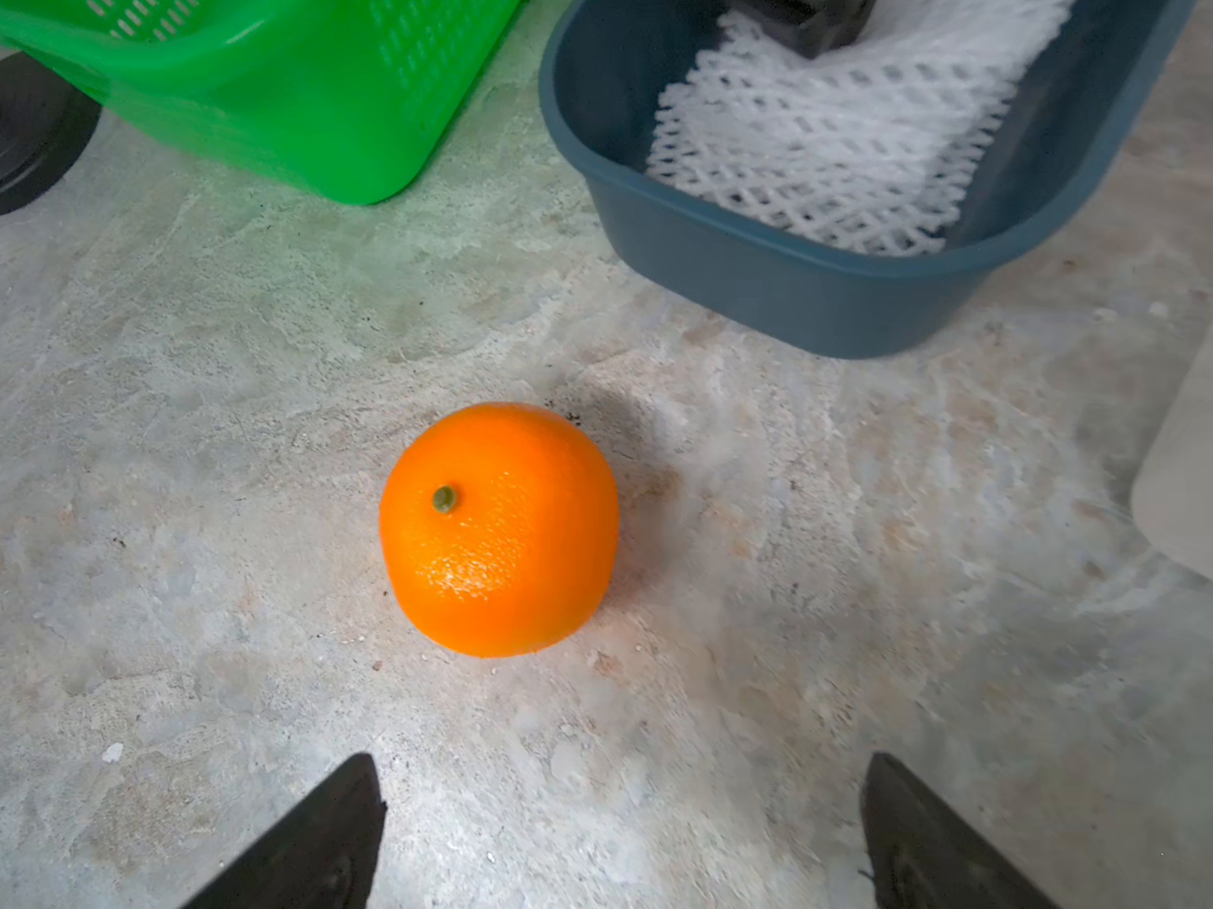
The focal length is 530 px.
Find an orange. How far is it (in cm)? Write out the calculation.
Location: (497, 510)
Edge pixels: (380, 529), (617, 529)
Span in the image = 617 − 380 = 237 px
True span ≈ 7.0 cm
Distance = focal length × true span ÷ span in the image = 530 × 7.0 ÷ 237 = 15.7 cm
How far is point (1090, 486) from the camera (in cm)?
17.0
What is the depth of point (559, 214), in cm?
24.6
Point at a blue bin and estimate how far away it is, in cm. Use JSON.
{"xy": [838, 303], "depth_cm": 15.5}
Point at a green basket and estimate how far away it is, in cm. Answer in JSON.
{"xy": [302, 76], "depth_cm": 19.8}
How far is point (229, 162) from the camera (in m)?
0.292
